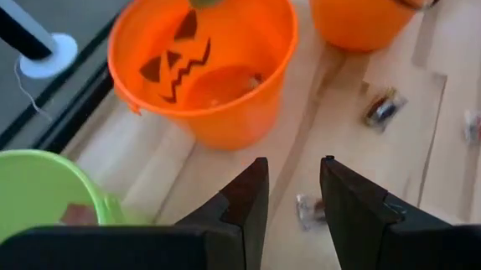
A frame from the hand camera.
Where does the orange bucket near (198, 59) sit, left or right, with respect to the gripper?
Left
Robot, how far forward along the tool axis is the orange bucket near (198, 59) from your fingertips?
~8.6 inches
